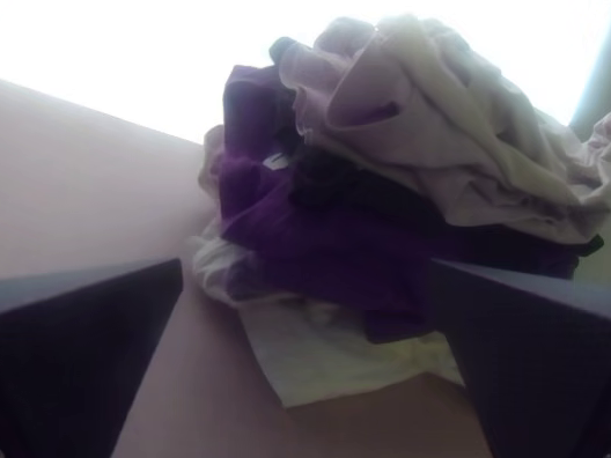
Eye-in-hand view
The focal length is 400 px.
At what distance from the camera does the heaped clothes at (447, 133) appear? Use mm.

223 mm.

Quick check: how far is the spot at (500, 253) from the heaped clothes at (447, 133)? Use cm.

9.7 cm.

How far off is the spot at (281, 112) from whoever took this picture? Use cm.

30.2 cm.

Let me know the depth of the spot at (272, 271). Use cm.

22.8 cm.

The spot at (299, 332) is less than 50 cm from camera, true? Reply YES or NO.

YES.

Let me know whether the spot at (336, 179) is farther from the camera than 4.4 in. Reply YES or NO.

YES.

